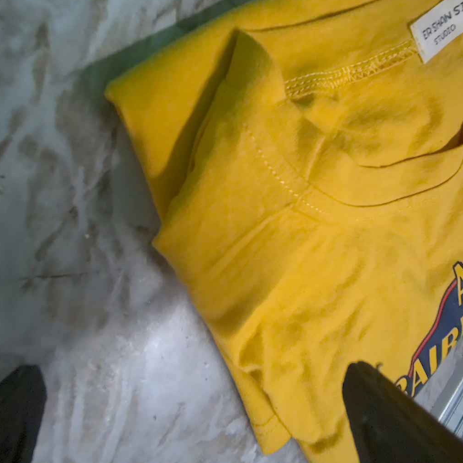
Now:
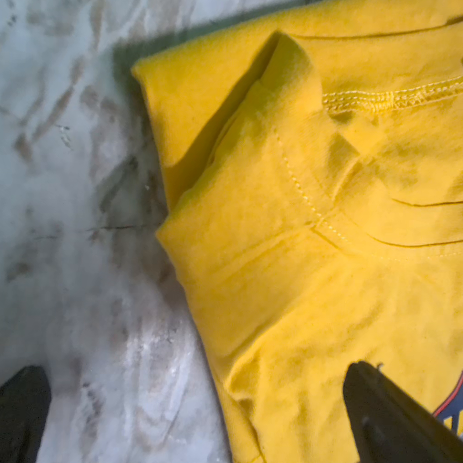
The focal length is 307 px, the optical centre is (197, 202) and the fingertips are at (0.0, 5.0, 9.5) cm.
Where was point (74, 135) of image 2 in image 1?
[9, 184]
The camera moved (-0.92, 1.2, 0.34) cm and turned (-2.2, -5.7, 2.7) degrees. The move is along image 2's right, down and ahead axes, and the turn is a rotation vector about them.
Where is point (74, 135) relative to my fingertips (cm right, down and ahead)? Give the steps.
Match in image 1: (9, 184)
Lens distortion: small, but non-square pixels can throw off triangulation
Estimated depth ≈ 8.9 cm
Right of the camera = (x − centre x) × depth / focal length = (74 − 197) × 8.9 / 307 = -3.6 cm
Down from the camera = (y − centre y) × depth / focal length = (135 − 202) × 8.9 / 307 = -1.9 cm
From the fingertips = (right, down, depth) − fingertips = (-3.6, -1.9, 8.9) − (0.0, 5.0, 9.5) = (-3.6, -6.9, -0.6) cm
Between the fingers? no
